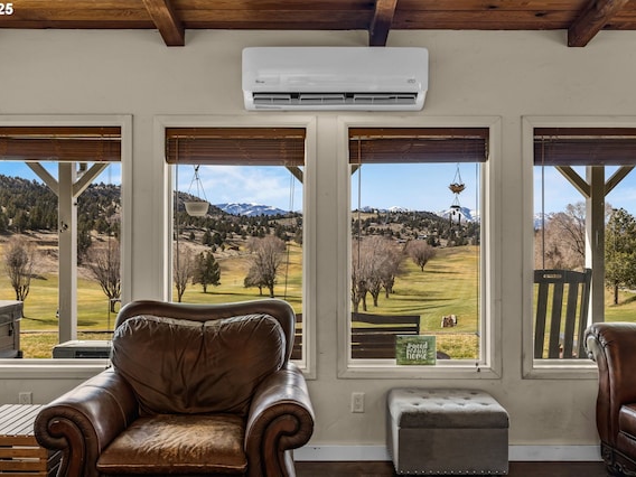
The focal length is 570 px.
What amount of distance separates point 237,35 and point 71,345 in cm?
211

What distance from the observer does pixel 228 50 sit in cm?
332

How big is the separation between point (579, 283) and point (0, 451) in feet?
10.5

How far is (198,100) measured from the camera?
3.32 metres

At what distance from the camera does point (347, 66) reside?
305 cm

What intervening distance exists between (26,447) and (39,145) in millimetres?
1769

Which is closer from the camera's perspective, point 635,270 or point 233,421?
point 233,421

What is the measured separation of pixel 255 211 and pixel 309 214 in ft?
1.21

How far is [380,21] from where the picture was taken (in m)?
2.99

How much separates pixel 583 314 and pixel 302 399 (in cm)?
203

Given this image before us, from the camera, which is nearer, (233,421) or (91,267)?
(233,421)

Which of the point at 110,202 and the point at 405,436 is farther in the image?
the point at 110,202

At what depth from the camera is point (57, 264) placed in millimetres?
3485

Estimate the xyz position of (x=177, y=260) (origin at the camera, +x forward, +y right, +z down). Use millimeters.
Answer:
(3451, -852, 132)

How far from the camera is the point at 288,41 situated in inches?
130

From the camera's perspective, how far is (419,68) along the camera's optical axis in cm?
305

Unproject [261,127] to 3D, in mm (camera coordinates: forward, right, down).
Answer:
(3349, -333, -656)

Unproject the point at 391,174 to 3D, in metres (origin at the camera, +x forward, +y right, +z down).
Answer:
(3.48, 0.45, -0.39)

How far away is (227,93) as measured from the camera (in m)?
3.32

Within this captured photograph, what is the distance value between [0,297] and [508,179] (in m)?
3.14

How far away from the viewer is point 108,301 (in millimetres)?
3478
